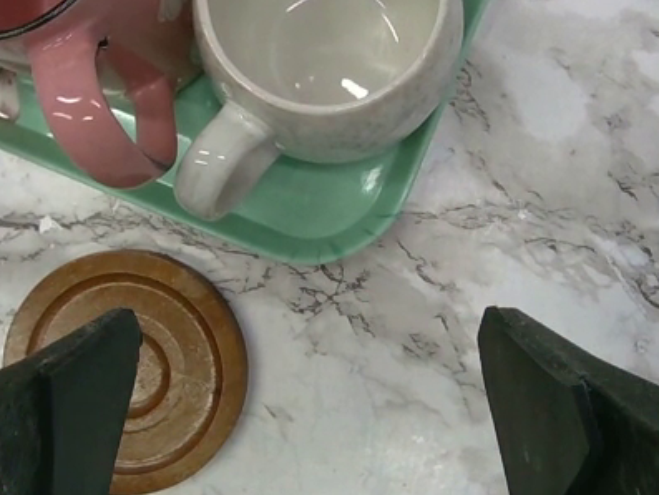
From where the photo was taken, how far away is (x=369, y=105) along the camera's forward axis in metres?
0.200

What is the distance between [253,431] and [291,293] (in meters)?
0.065

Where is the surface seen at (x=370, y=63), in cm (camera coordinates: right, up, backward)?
(1.8, 7.8, -27.6)

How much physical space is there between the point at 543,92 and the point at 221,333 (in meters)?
0.175

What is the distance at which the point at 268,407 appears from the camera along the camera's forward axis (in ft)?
0.973

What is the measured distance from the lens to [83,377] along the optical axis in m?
0.116

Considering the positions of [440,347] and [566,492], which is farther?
[440,347]

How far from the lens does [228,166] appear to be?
21.2cm

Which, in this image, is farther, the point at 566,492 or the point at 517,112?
the point at 517,112

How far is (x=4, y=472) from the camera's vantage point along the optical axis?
0.289ft

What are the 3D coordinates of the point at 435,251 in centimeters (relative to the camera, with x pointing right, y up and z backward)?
(4.7, -0.2, -28.8)

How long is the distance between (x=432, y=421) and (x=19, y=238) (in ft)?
0.676

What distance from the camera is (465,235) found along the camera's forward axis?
287mm

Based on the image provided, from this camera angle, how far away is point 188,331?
28.8 cm

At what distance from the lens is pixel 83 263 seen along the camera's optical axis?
29.1 cm

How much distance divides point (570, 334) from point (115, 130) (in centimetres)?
20.8

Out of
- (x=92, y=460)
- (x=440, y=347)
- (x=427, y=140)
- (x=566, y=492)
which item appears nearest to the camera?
(x=566, y=492)

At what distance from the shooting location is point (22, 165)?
0.988 ft

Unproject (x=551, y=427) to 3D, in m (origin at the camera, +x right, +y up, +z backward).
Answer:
(0.035, -0.028, -0.102)

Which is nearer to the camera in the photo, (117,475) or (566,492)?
(566,492)

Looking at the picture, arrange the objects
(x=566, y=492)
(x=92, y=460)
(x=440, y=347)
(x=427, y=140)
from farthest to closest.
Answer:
(x=440, y=347) → (x=427, y=140) → (x=92, y=460) → (x=566, y=492)

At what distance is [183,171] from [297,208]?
8.3 centimetres

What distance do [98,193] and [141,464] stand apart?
123mm
